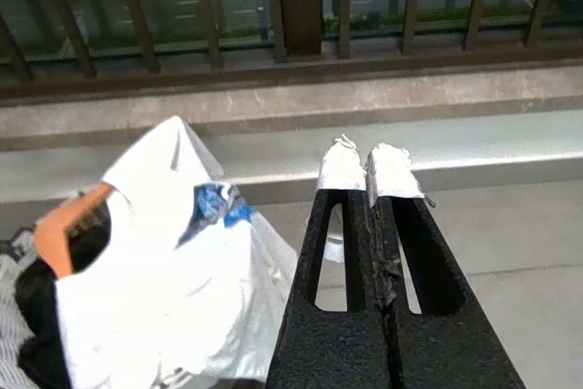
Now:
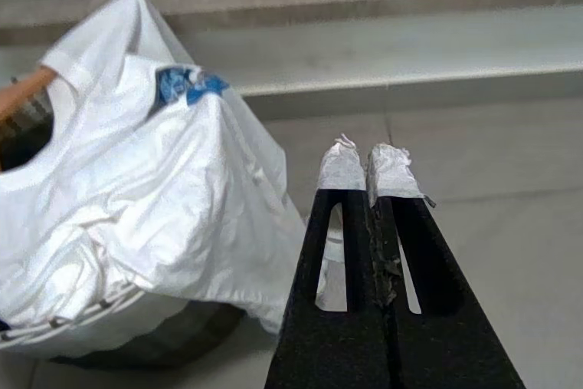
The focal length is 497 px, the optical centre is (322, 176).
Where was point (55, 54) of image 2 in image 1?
[112, 172]
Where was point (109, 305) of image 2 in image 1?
[167, 386]
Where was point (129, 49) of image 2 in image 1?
[171, 166]
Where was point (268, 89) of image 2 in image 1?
[280, 177]
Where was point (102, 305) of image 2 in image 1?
[161, 386]
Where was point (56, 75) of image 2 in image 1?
[113, 189]
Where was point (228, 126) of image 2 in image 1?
[255, 245]
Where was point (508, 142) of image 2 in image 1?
[486, 223]
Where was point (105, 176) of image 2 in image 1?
[159, 280]
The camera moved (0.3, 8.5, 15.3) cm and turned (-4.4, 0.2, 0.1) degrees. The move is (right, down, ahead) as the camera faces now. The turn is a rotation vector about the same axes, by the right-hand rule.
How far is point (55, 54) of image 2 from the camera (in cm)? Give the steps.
Same point in image 1: (112, 172)
Lens distortion: small
Corrected for the turn = (112, 172) rotated by (4.4, -0.2, -0.1) degrees = (109, 134)
Disparity in y = 134 - 54 = 80 px
Pixels from centre = 134 - 176 = -42 px
Depth = (focal length * move down - pixels from centre * move ahead) / disparity = (497 * 8.5 - (-42) * 15.3) / 80 = (4224.5 - (-642.6)) / 80 = 4867.1 / 80 = 60.8 cm
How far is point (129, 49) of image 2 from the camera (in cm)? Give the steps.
Same point in image 1: (171, 166)
Lens distortion: small
Corrected for the turn = (171, 166) rotated by (4.4, -0.2, -0.1) degrees = (168, 128)
Disparity in y = 128 - 49 = 79 px
Pixels from centre = 128 - 176 = -48 px
Depth = (focal length * move down - pixels from centre * move ahead) / disparity = (497 * 8.5 - (-48) * 15.3) / 79 = (4224.5 - (-734.4)) / 79 = 4958.9 / 79 = 62.8 cm
